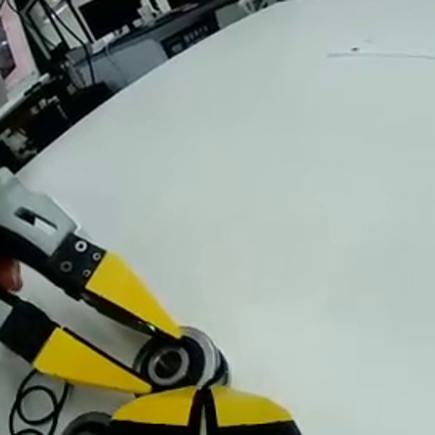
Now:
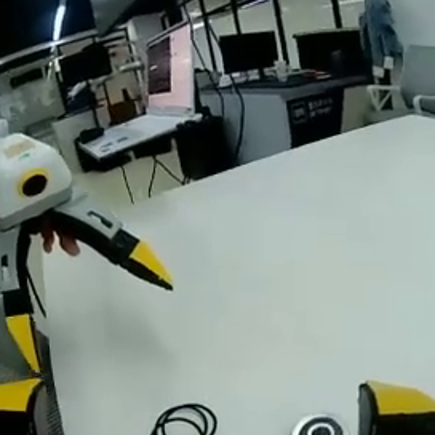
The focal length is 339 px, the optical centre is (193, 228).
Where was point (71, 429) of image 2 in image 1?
out of view
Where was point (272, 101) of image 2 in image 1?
[146, 47]
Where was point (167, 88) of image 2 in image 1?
[13, 64]
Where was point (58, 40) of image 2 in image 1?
out of view
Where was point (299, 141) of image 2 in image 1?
hidden
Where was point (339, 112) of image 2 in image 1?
hidden
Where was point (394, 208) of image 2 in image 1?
[259, 74]
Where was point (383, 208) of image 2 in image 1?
[246, 79]
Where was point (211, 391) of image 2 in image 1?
hidden
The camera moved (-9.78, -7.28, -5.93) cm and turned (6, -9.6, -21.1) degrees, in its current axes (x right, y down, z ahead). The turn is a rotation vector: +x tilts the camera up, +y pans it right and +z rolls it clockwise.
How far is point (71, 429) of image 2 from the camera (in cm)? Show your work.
Match in image 1: out of view, so can't triangulate
Depth ≈ 24.6 cm
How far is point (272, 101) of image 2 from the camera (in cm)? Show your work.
Match in image 1: (146, 47)
Lens distortion: too large to triangulate
Depth ≈ 210.8 cm
